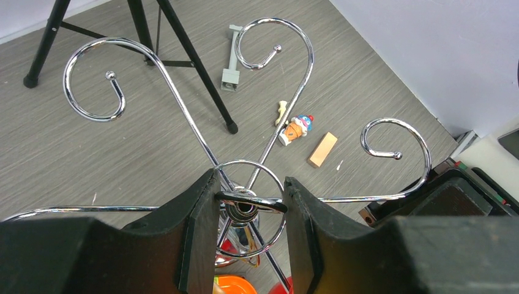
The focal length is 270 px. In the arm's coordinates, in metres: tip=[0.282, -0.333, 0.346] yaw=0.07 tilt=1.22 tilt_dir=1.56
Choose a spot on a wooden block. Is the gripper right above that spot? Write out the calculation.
Wooden block: pixel (328, 141)
Spot straight below the gripper: (215, 220)
Offset right in the picture ≈ 0.215 m
Offset up in the picture ≈ 0.155 m
Picture right, in the arm's axes = (cos(yaw), sin(yaw)) = (cos(0.07), sin(0.07)) = (0.998, 0.070)
Picture up, in the arm's axes = (-sin(yaw), cos(yaw)) = (-0.070, 0.998)
Move = offset right × picture right + offset up × picture up = 0.215 × (0.998, 0.070) + 0.155 × (-0.070, 0.998) = (0.204, 0.170) m
Target = tip + move = (0.282, -0.333) + (0.204, 0.170) = (0.486, -0.163) m
Distance to move = √(0.204² + 0.170²) = 0.266 m
Lined up (within 0.02 m)? 0.266 ≥ 0.02, so no
